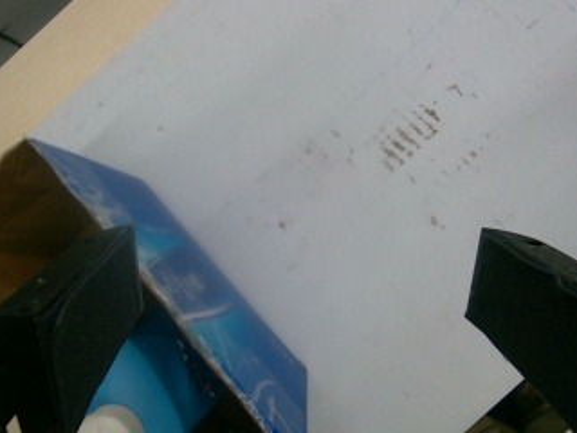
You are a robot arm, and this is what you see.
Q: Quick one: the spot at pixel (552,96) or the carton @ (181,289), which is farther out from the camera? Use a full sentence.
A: Between the carton @ (181,289) and the spot at pixel (552,96), the more distant from the lens is the spot at pixel (552,96).
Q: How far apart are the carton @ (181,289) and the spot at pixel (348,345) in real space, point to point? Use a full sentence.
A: The real-world distance between the carton @ (181,289) and the spot at pixel (348,345) is approximately 197 millimeters.
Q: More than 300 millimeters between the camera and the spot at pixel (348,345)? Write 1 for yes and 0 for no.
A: 1
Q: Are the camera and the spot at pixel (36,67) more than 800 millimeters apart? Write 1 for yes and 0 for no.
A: 0
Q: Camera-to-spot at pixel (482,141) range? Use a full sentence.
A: The scene depth at the spot at pixel (482,141) is 386 millimeters.
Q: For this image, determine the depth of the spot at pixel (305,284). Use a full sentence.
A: The spot at pixel (305,284) appears at a camera distance of 377 millimeters.
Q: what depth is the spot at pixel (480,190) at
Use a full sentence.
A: The estimated depth of the spot at pixel (480,190) from the camera is 383 millimeters.
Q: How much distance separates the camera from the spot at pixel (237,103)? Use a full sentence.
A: The spot at pixel (237,103) has a depth from the camera of 389 millimeters.
